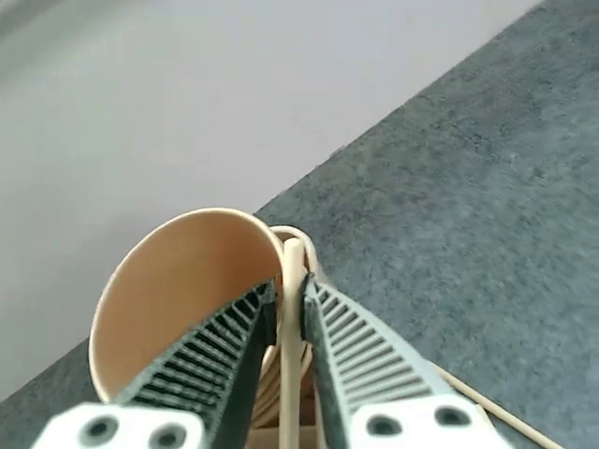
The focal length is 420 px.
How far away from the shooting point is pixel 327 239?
351 millimetres

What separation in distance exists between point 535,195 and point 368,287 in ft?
0.461

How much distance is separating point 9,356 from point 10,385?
0.116 ft

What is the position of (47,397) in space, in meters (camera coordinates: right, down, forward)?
(-0.214, 0.147, 0.360)

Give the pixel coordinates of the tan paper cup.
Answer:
(186, 281)

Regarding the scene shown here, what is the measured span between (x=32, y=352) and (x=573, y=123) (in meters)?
0.484

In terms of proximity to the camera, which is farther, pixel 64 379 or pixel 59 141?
pixel 64 379

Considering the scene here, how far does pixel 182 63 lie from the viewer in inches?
11.14

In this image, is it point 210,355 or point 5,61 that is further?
point 5,61

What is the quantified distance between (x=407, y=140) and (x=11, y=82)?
0.295 m

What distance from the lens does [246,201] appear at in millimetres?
384

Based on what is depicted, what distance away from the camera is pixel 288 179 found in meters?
0.393

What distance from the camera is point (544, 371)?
0.827 feet

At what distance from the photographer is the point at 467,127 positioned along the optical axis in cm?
36.5

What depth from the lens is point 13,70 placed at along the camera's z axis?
0.776 ft

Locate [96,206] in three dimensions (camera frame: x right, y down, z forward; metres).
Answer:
(-0.150, -0.014, 0.314)

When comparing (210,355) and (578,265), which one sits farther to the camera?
(578,265)

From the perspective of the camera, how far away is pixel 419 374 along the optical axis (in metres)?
0.087
